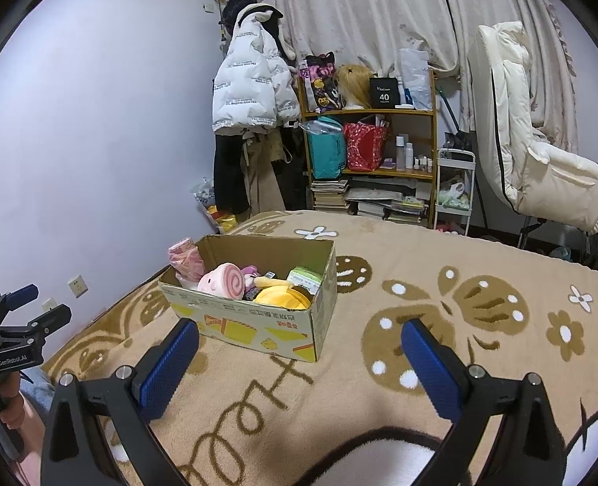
(1) Please tell me the depth of pixel (185,356) as seen from the camera. In centimeters, please. Reply in plain English.
Solution: Depth: 8.6 cm.
(2) Which sits in front relative to the camera, pixel (309,179) or the green packet? Reply in plain English.
Solution: It's the green packet.
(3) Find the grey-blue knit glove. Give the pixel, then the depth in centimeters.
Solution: There isn't a grey-blue knit glove in this view.
(4) Can you tell how far pixel (128,166) is from the camera in centimeters? Reply in plain English.
Solution: Depth: 96.0 cm.
(5) Which is at a greater distance from the camera, pixel (248,146) or the yellow plush? Reply in plain English.
Solution: Pixel (248,146) is the more distant one.
